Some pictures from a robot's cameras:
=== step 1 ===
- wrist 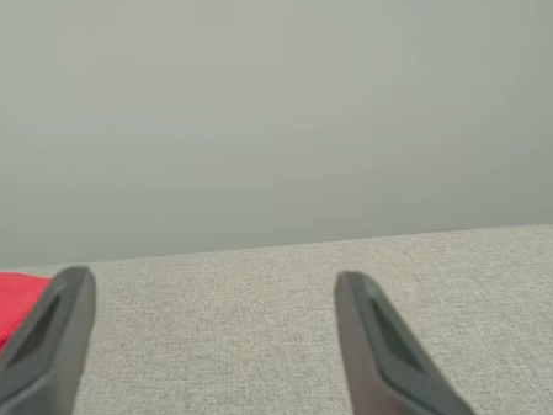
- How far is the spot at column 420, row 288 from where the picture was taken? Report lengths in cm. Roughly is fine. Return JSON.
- {"value_cm": 39}
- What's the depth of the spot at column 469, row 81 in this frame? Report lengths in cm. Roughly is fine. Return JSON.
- {"value_cm": 58}
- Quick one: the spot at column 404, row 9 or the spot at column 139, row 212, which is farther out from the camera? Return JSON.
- {"value": "spot at column 139, row 212"}
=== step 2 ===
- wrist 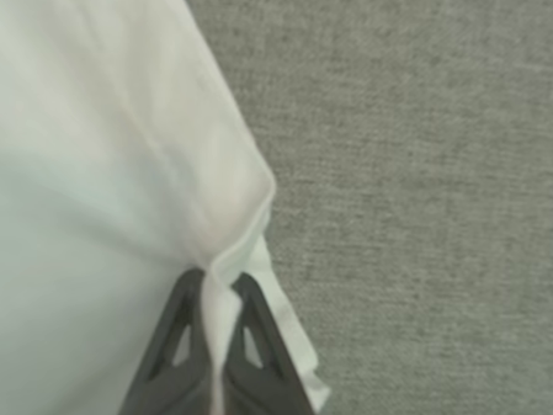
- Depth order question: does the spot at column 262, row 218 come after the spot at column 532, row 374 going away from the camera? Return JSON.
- {"value": false}
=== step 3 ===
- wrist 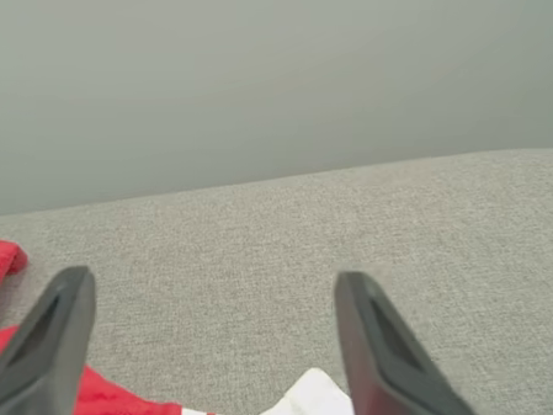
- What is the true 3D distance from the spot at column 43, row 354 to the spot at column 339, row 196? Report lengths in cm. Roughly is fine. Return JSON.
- {"value_cm": 34}
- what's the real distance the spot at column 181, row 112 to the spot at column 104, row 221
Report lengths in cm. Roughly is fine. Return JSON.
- {"value_cm": 23}
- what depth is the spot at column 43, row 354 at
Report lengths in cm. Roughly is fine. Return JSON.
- {"value_cm": 8}
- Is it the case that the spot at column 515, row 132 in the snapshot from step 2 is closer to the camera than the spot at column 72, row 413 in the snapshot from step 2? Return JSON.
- {"value": false}
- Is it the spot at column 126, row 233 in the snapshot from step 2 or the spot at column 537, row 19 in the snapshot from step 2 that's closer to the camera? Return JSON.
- {"value": "spot at column 126, row 233 in the snapshot from step 2"}
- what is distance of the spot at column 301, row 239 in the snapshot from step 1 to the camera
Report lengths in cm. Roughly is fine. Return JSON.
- {"value_cm": 66}
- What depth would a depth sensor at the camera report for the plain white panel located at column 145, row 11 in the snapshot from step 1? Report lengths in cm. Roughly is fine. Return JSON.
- {"value_cm": 55}
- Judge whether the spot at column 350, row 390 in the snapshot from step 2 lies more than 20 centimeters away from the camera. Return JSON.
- {"value": false}
